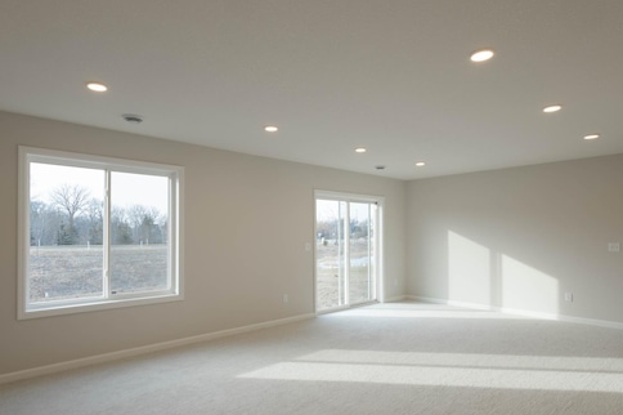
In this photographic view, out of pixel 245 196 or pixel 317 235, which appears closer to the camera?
pixel 245 196

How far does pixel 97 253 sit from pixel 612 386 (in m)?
5.28

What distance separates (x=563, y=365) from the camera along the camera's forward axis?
13.7 ft

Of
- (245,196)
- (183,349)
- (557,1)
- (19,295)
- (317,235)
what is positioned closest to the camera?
(557,1)

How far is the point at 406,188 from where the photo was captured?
28.2ft

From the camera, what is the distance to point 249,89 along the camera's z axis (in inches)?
131

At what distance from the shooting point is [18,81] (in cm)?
311

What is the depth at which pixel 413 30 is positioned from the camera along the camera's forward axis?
242 centimetres

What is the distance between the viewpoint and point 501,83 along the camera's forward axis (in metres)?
3.24

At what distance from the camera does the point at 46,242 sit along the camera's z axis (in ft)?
13.4

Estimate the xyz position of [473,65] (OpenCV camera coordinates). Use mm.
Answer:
(1111, -974, 2896)

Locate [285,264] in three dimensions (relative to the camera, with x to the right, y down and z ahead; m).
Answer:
(-0.41, 0.89, 6.18)

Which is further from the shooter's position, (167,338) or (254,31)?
(167,338)

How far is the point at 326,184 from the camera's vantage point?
6.92 metres

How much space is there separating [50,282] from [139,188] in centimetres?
141

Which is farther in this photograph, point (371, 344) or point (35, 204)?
point (371, 344)

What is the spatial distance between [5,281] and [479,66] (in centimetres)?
446

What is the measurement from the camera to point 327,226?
23.2ft

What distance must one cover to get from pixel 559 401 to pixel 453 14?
3.06 meters

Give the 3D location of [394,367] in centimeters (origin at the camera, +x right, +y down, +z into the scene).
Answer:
(85, 166, 410)

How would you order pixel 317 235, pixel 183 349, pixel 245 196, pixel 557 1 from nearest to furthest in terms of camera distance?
pixel 557 1, pixel 183 349, pixel 245 196, pixel 317 235

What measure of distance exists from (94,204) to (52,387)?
6.33 feet

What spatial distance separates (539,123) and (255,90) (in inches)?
120
